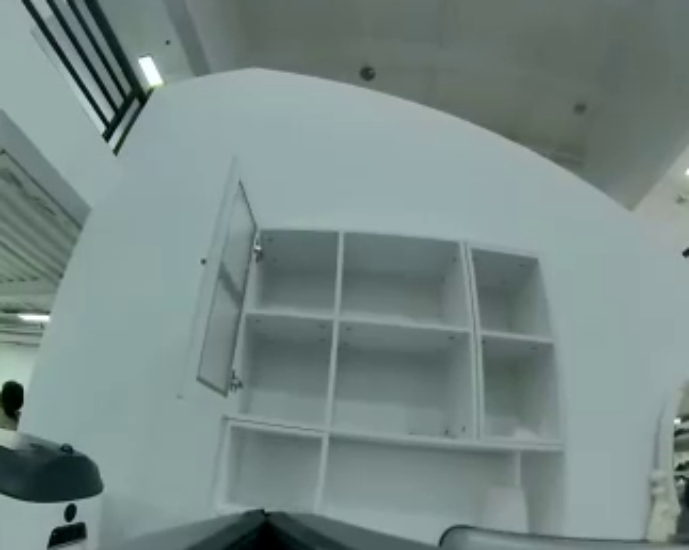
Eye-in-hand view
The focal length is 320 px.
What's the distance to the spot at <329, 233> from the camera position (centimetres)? Looks like 110.8 centimetres.
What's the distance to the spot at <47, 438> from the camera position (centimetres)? Looks like 86.2 centimetres.
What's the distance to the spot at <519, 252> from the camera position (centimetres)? Looks like 111.4 centimetres.
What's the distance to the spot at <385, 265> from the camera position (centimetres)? Looks like 124.8 centimetres.
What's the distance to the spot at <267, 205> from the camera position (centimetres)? Looks like 151.3 centimetres.
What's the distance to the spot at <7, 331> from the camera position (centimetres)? Looks like 327.2 centimetres.
